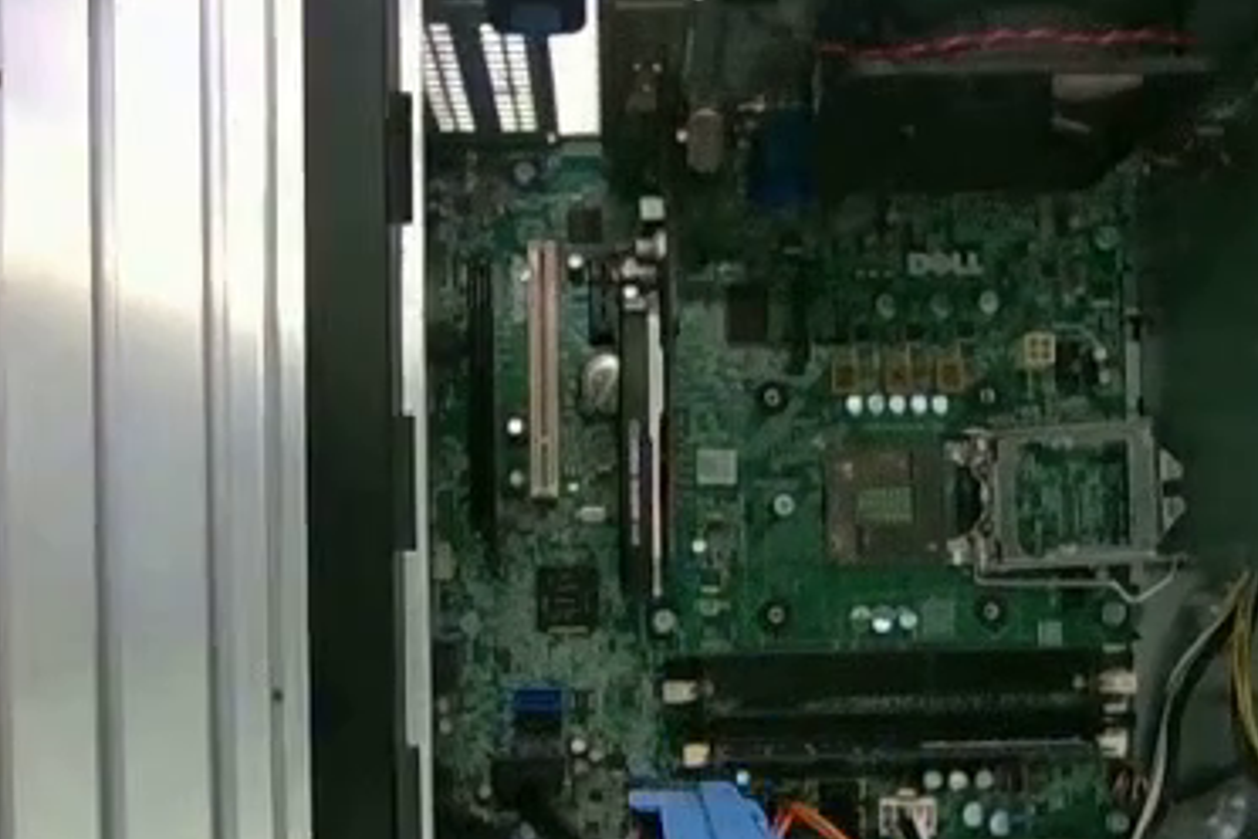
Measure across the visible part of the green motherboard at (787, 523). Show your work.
True span ≈ 20.4 cm
Endpoints: (779, 798), (797, 206)
Span in the image = √((797 − 779)² + (798 − 206)²) = 592 px
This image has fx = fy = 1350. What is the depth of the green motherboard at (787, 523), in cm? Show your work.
Distance from the camera = focal length × true span ÷ span in the image = 1350 × 20.4 ÷ 592 = 46.5 cm
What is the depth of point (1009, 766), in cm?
46.2
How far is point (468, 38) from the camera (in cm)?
37.4
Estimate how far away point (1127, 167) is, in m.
0.469
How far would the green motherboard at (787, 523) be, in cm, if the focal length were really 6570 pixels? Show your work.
Distance from the camera = focal length × true span ÷ span in the image = 6570 × 20.4 ÷ 592 = 226.4 cm
